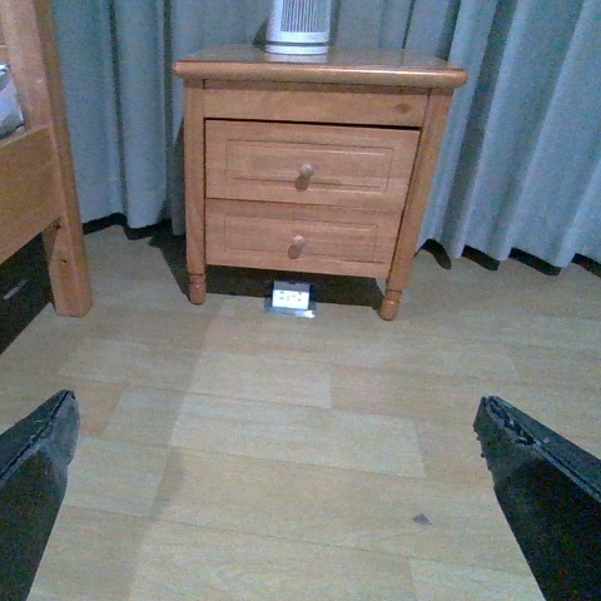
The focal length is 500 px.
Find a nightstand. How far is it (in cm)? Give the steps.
Pixel: (312, 150)
Endpoints: (186, 168), (430, 188)
Apparent size = sqrt((430 - 186)^2 + (188 - 168)^2) = 245 px
Physical size ≈ 43.5 cm
Distance = focal length * physical size / apparent size = 500 * 43.5 / 245 = 88.8 cm
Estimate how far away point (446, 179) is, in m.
1.159
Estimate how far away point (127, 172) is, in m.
1.170
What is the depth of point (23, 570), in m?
0.082
